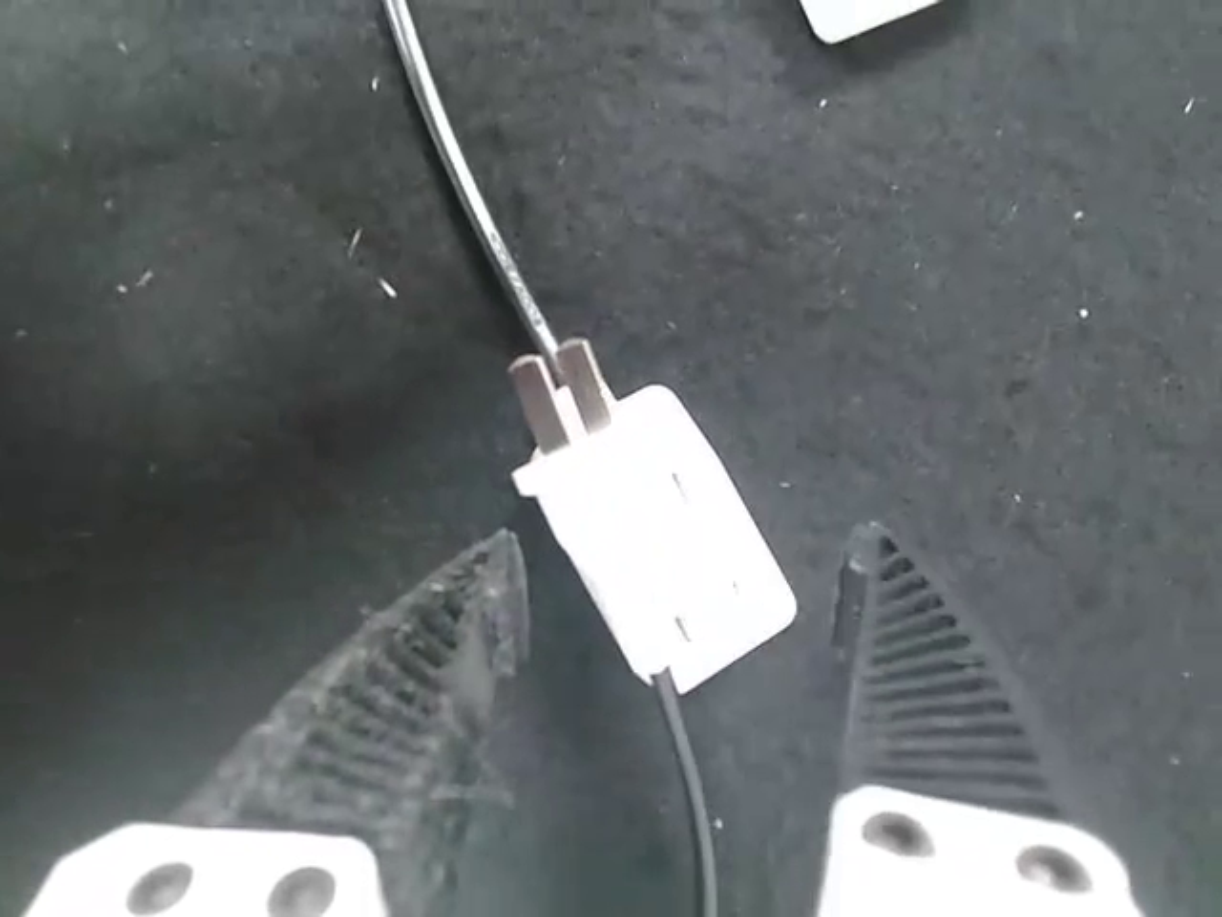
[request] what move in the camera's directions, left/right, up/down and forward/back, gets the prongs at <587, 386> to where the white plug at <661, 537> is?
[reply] 1.3 cm right, 2.6 cm down and 0.2 cm forward
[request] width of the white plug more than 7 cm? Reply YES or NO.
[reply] NO
